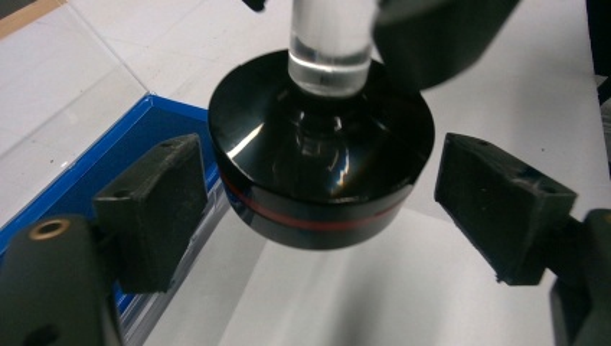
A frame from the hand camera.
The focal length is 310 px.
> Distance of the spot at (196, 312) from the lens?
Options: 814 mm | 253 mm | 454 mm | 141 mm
141 mm
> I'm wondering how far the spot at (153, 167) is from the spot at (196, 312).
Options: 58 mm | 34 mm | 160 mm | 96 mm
96 mm
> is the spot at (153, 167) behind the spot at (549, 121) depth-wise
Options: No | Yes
No
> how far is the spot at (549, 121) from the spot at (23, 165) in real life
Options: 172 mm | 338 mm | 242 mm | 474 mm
338 mm
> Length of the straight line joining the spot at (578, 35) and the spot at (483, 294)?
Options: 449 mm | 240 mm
240 mm
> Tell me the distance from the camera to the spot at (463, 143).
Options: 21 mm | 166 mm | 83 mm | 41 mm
83 mm
